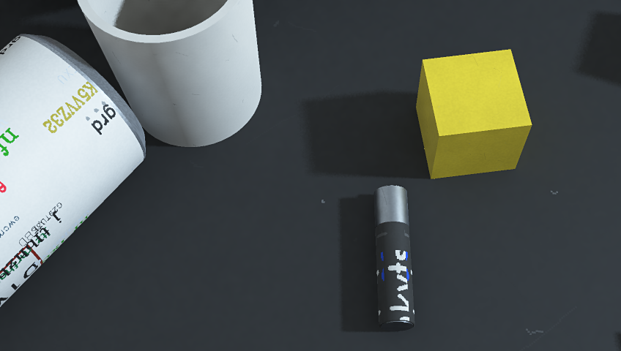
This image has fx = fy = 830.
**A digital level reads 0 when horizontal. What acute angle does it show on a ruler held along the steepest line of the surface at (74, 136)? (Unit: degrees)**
49

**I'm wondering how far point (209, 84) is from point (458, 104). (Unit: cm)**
8

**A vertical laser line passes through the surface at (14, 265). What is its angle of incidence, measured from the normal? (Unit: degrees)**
82

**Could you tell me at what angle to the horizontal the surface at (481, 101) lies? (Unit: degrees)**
0

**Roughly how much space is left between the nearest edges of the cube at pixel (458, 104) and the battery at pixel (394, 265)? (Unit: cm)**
1

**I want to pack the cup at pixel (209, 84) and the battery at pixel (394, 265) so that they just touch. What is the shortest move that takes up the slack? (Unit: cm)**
5

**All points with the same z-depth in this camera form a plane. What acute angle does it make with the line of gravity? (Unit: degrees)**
62

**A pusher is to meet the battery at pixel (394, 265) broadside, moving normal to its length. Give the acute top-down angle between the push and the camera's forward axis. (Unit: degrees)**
90

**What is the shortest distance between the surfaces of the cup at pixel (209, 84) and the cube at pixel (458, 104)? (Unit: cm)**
5

